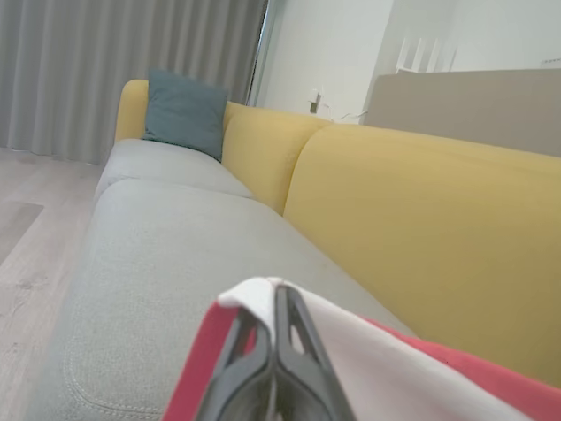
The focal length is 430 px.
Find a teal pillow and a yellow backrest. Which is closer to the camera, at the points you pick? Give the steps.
Teal pillow: pixel (185, 103), depth ≈ 248.8 cm
Yellow backrest: pixel (555, 264), depth ≈ 57.4 cm
Depths: 57.4 < 248.8
Closer: yellow backrest
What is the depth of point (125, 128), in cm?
250.9
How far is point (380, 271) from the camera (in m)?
0.934
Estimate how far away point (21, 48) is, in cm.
296.1
